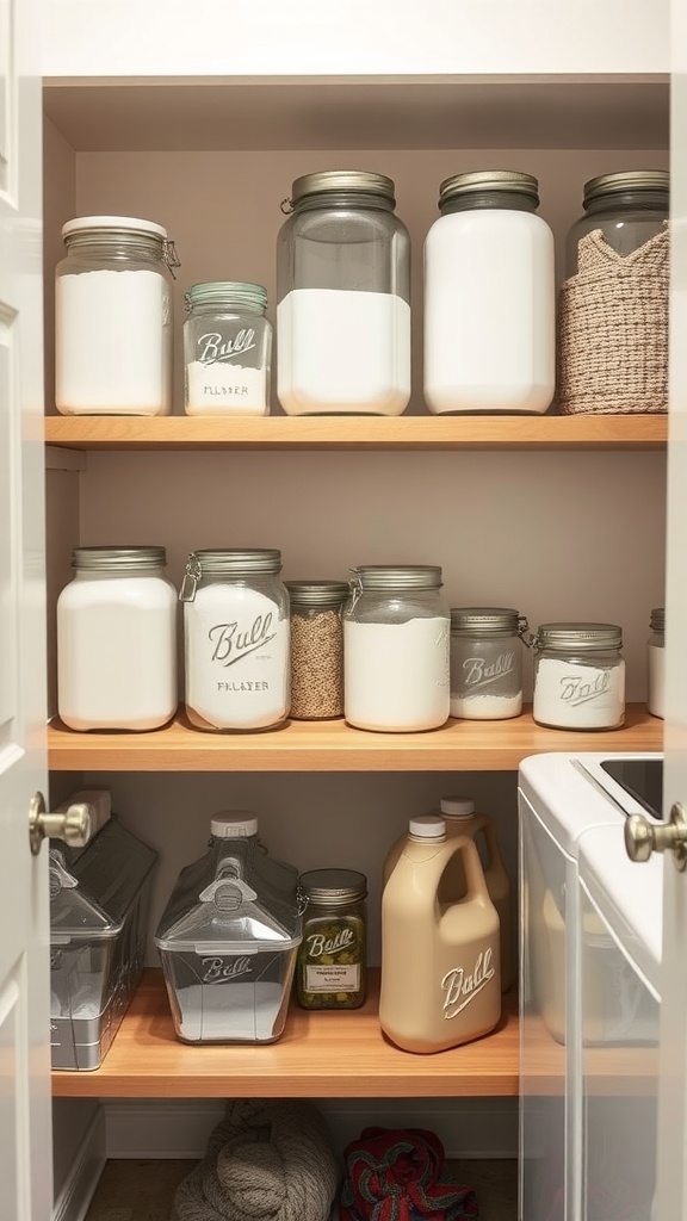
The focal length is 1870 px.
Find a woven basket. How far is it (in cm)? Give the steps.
Location: (614, 328)
Edge pixels: (604, 414), (666, 221)
Size in pixels = √((666 − 604)² + (414 − 221)²) = 203 px
Actual size ≈ 21.8 cm
Distance from the camera = focal length × actual size ÷ size in pixels = 1870 × 21.8 ÷ 203 = 200.8 cm
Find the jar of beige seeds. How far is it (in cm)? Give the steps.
Location: (316, 649)
Edge pixels: (316, 581), (316, 719)
Size in pixels = 719 − 581 = 138 px
Actual size ≈ 15.8 cm
Distance from the camera = focal length × actual size ÷ size in pixels = 1870 × 15.8 ÷ 138 = 214.1 cm
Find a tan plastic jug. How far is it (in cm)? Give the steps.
Location: (438, 944)
Edge pixels: (433, 814), (440, 1049)
Size in pixels = √((440 − 433)² + (1049 − 814)²) = 235 px
Actual size ≈ 25.8 cm
Distance from the camera = focal length × actual size ÷ size in pixels = 1870 × 25.8 ÷ 235 = 205.3 cm
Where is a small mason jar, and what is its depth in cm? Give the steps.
Location: (113, 318)
Edge pixels: (111, 414), (116, 216)
Size in pixels = √((116 − 111)² + (414 − 216)²) = 198 px
Actual size ≈ 21.4 cm
Distance from the camera = focal length × actual size ÷ size in pixels = 1870 × 21.4 ÷ 198 = 202.1 cm
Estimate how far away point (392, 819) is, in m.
2.306
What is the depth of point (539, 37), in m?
1.973
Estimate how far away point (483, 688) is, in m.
2.154
